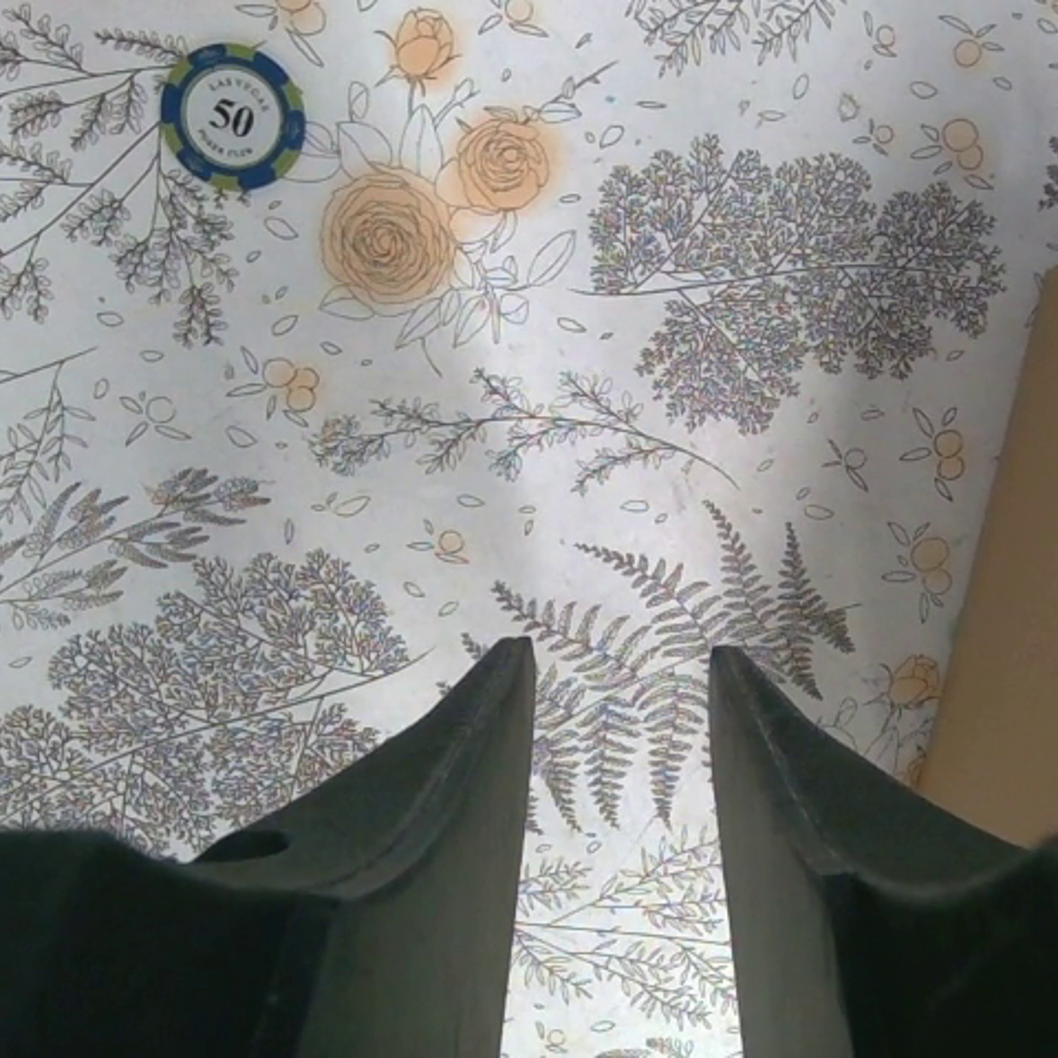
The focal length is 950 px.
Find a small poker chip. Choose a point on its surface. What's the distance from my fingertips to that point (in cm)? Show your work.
Where the fingertips would meet: at (626, 659), depth ~ 14.9 cm
Small poker chip: at (228, 98), depth ~ 26.8 cm
Forward = object depth - fingertip depth = 26.8 - 14.9 = 11.9 cm
Right of the fingertips ~ -11.6 cm
Down from the fingertips ~ -14.5 cm
Distance = sqrt(forward**2 + right**2 + down**2) = sqrt(11.9**2 + (-11.6)**2 + (-14.5)**2) = 22.1 cm
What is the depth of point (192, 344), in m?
0.28
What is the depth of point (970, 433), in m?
0.31
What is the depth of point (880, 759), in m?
0.33
